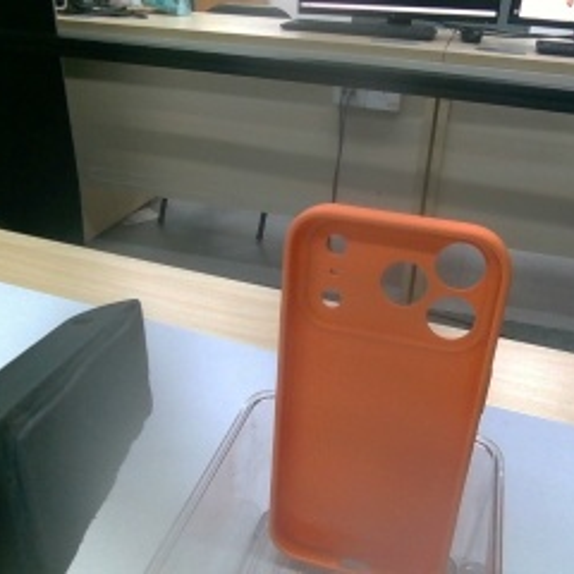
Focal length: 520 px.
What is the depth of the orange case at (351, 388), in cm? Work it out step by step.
Physical size ≈ 7.6 cm
Opposite edges: (277, 378), (481, 407)
Size in the image = √((481 − 277)² + (407 − 378)²) = 206 px
Depth = focal length × physical size ÷ size in the image = 520 × 7.6 ÷ 206 = 19.2 cm
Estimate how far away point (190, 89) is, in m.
1.428
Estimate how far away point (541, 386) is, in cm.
36.4
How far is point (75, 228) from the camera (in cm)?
135.3
